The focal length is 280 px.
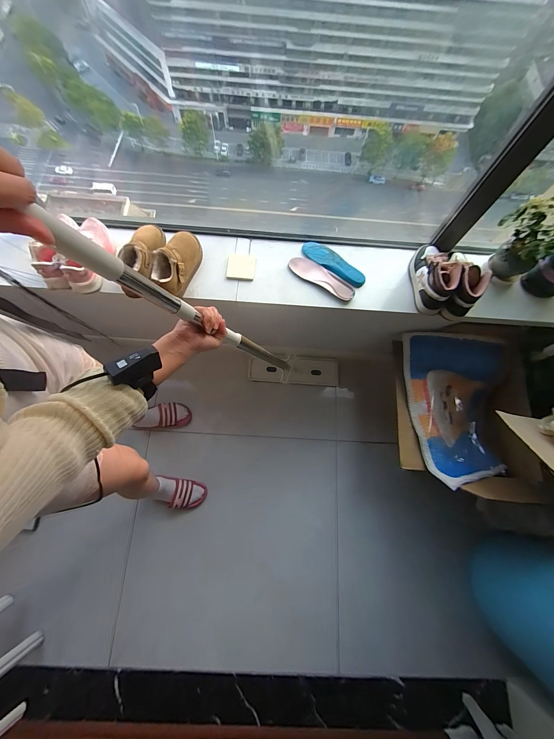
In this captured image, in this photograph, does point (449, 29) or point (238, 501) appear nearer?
point (449, 29)

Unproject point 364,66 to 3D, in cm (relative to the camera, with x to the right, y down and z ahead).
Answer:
(19.0, -65.8, 60.6)

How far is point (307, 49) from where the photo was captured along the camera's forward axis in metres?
0.563

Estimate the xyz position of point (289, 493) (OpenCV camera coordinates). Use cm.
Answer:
(6.6, 66.4, 149.5)

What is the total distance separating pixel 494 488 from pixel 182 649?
1256mm

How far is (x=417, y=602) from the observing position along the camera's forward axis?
3.628ft

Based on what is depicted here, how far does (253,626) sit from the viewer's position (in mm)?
1107

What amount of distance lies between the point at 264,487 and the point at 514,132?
163.1cm

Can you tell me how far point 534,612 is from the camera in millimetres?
866

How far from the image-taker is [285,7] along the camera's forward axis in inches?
18.35

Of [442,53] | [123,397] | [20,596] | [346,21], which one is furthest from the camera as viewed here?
[20,596]

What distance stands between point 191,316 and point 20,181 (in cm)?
26.7

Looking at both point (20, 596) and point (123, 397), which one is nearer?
point (123, 397)

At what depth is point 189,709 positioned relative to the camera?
0.961 m

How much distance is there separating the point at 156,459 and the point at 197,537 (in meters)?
0.598

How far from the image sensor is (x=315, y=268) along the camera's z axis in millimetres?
904

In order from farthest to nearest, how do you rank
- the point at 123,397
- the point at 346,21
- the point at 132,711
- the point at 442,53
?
the point at 132,711, the point at 442,53, the point at 346,21, the point at 123,397

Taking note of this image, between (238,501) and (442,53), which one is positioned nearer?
(442,53)

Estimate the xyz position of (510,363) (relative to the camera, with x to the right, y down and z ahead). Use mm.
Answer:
(881, -23, 1051)

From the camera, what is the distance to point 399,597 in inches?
44.72

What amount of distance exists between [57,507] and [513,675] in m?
1.529

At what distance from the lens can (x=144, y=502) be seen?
1.600 meters

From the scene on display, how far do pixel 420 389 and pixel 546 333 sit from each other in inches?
18.46
